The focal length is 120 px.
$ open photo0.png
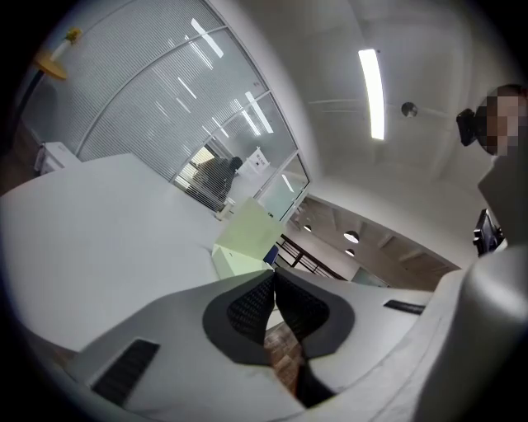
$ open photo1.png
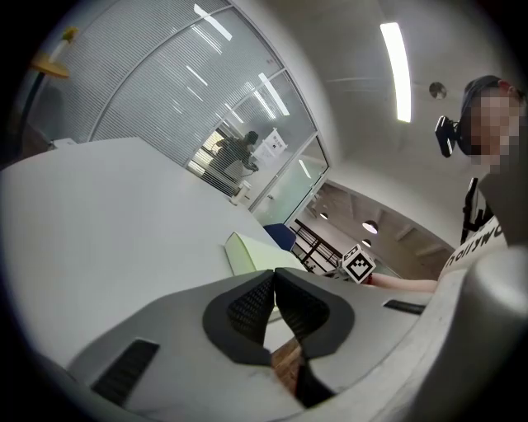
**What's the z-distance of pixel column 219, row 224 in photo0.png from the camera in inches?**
33.4

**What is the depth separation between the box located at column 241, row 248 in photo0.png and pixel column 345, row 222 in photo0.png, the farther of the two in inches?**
182.4

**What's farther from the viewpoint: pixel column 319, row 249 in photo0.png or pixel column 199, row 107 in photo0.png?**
pixel column 319, row 249 in photo0.png

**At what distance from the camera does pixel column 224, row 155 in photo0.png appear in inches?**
54.3

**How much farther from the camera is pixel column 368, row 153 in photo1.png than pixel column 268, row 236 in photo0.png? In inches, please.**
63.2

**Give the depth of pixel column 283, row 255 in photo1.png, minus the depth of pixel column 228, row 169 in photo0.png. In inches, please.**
-39.2

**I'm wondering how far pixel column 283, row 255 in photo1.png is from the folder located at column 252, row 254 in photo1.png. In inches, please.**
8.4

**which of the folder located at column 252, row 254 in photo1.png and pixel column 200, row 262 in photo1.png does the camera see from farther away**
folder located at column 252, row 254 in photo1.png

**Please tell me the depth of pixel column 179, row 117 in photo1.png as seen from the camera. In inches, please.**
33.9

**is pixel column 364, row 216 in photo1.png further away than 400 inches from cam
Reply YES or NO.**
NO

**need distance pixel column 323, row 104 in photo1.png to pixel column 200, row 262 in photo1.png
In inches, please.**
98.1

